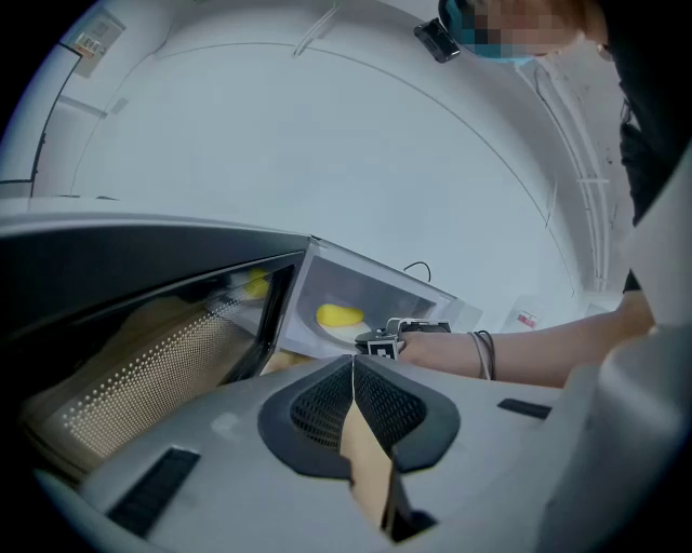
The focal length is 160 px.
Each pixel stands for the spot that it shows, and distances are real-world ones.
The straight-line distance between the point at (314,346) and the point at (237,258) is 274 millimetres.
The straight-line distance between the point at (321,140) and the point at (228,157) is 450 millimetres.
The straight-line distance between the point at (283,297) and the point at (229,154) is 832 millimetres.
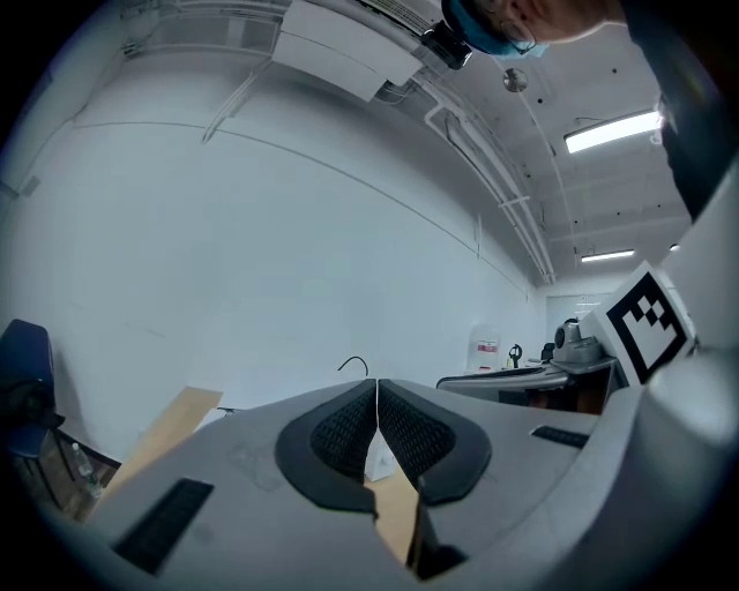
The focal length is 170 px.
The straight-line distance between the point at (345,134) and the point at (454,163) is 1518 millimetres.
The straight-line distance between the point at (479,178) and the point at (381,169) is 1046 millimetres.
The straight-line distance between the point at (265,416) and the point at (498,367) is 2019 millimetres.
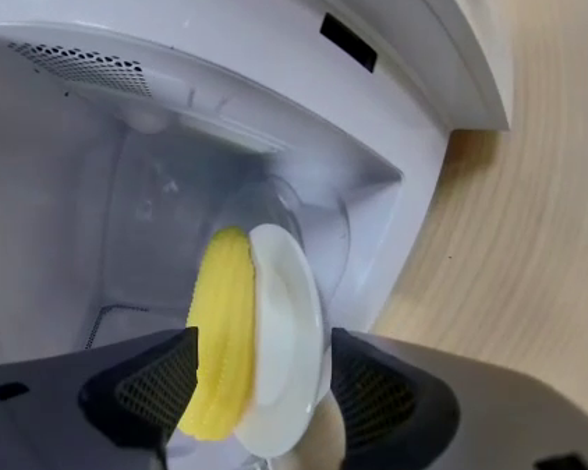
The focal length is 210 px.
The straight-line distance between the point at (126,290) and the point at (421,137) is 383 millimetres.
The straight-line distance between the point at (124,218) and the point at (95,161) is 97 millimetres.
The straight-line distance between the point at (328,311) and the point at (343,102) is 99 millimetres.
